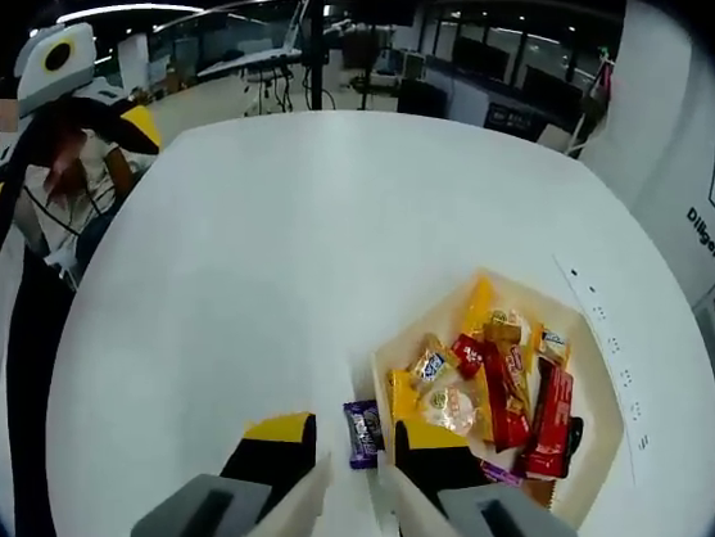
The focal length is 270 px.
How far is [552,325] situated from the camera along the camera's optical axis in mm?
185

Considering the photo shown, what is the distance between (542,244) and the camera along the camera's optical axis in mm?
283

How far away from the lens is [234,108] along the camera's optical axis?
2730 mm

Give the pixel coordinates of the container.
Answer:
[598,424]

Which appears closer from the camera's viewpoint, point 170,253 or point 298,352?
point 298,352

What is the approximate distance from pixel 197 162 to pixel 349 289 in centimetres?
34.1

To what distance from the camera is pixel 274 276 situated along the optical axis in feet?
0.708

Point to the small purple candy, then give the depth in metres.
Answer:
(363, 433), 0.137 metres

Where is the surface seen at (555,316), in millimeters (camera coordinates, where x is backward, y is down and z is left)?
(-184, 37, -169)

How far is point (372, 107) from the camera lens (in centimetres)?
288.1

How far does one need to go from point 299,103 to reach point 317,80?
2.551m

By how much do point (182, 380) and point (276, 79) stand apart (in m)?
3.631

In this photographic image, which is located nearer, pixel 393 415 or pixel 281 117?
pixel 393 415

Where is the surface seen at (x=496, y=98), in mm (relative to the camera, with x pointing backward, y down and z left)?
(-1509, -1274, -1007)

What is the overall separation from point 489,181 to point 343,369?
13.97 inches

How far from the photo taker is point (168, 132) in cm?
236.9

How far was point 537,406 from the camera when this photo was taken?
0.470ft

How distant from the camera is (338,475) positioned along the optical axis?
124 millimetres

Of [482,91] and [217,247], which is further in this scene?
[482,91]
